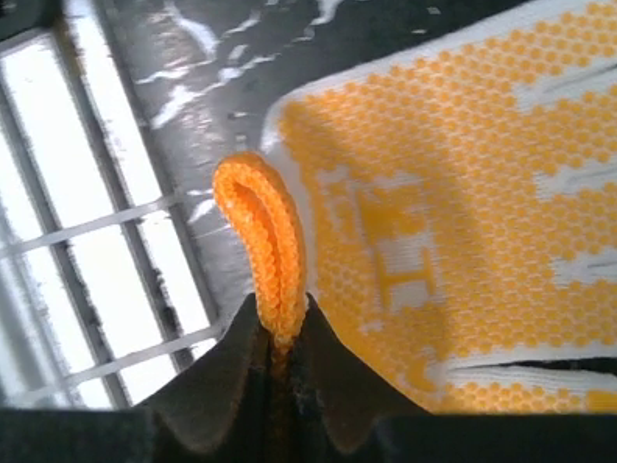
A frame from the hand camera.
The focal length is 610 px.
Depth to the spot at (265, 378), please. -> 9.6 cm.
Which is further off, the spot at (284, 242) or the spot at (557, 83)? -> The spot at (557, 83).
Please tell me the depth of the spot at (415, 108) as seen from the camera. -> 18.3 cm.
